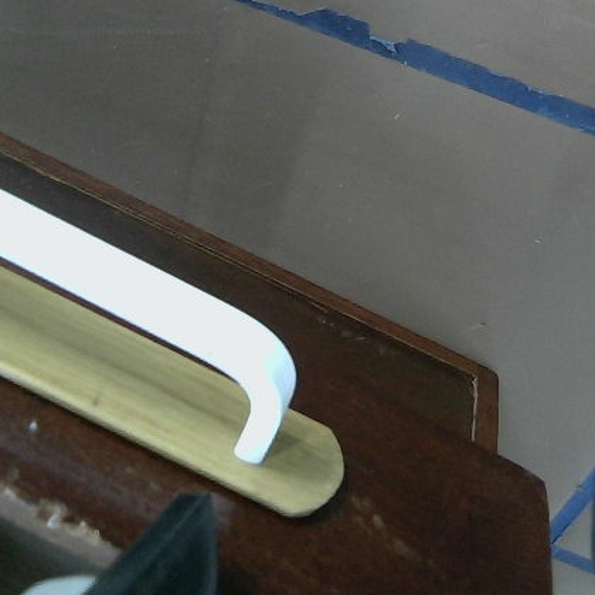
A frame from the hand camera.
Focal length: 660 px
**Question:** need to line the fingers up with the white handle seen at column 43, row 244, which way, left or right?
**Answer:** Left

